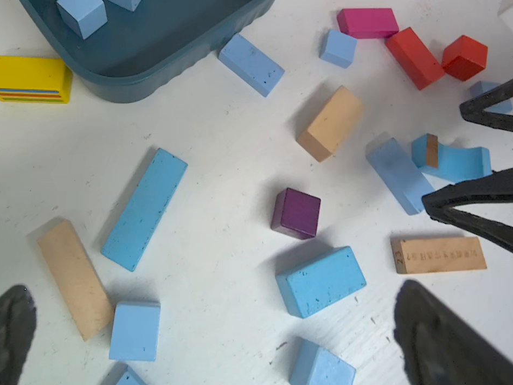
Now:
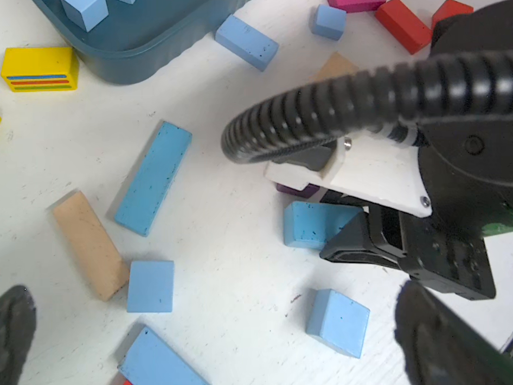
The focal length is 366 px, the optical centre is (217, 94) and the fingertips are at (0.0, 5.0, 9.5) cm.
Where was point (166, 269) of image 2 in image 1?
[152, 310]
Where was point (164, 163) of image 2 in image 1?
[157, 194]
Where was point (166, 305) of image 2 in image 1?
[150, 352]
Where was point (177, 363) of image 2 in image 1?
out of view
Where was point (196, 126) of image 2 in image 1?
[192, 154]
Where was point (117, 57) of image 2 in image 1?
[114, 84]
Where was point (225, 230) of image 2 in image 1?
[215, 269]
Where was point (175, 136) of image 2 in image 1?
[170, 166]
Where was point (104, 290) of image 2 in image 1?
[87, 329]
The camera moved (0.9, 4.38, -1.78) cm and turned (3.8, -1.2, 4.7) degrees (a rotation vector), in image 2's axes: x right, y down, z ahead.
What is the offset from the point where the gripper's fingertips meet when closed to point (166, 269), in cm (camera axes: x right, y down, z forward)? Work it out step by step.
In image 1: (152, 310)
Lens distortion: small
With the camera's turn undone = (152, 310) rotated by (-3.8, 1.2, -4.7) degrees = (177, 348)
Disparity in y = 348 - 269 = 79 px
Pixels from centre = 348 - 94 = 254 px
Depth = (focal length × move down - pixels from centre × move ahead) / disparity = (366 × 4.38 - 254 × (-1.78)) / 79 = (1603.08 - (-452.12)) / 79 = 2055.2 / 79 = 26.0 cm
Right of the camera ≈ -3.6 cm
Down from the camera ≈ 11.6 cm
Offset = (right, down, depth) - fingertips = (-3.6, 11.6, 26.0) - (0.0, 5.0, 9.5) = (-3.6, 6.6, 16.5) cm
Between the fingers? no
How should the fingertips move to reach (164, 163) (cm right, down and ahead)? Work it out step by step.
In image 1: (157, 194)
Lens distortion: small
With the camera's turn undone = (157, 194) rotated by (-3.8, 1.2, -4.7) degrees = (173, 225)
Disparity in y = 225 - 163 = 62 px
Pixels from centre = 225 - 94 = 131 px
Depth = (focal length × move down - pixels from centre × move ahead) / disparity = (366 × 4.38 - 131 × (-1.78)) / 62 = (1603.08 - (-233.18)) / 62 = 1836.26 / 62 = 29.6 cm
Right of the camera ≈ -4.3 cm
Down from the camera ≈ 5.2 cm
Offset = (right, down, depth) - fingertips = (-4.3, 5.2, 29.6) - (0.0, 5.0, 9.5) = (-4.3, 0.2, 20.1) cm
Between the fingers? no
